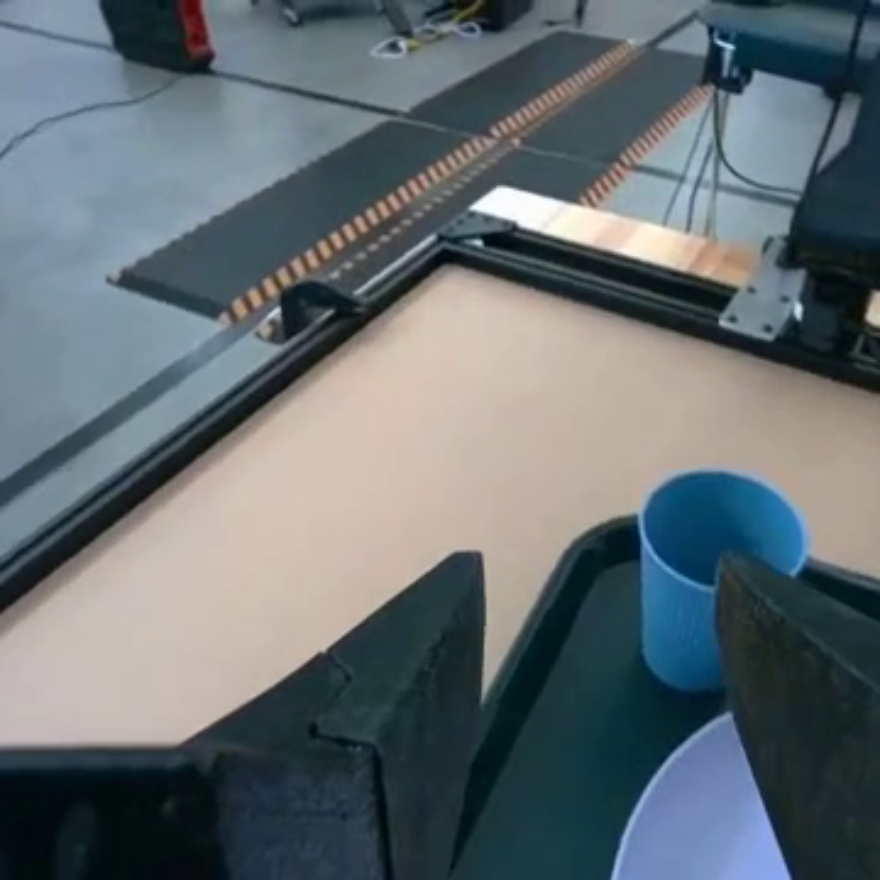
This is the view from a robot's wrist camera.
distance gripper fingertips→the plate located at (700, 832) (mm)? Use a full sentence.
Measured at the fingertips, my distance to the plate located at (700, 832) is 328 millimetres.

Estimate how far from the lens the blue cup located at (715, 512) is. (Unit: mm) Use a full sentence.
The blue cup located at (715, 512) is at a depth of 466 millimetres.

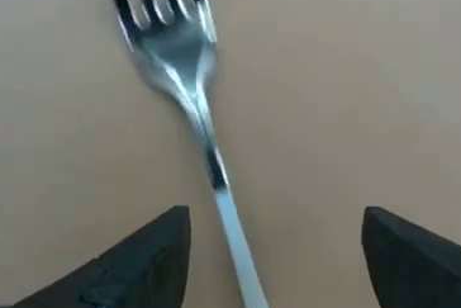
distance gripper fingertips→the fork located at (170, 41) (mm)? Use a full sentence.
Measured at the fingertips, my distance to the fork located at (170, 41) is 61 millimetres.

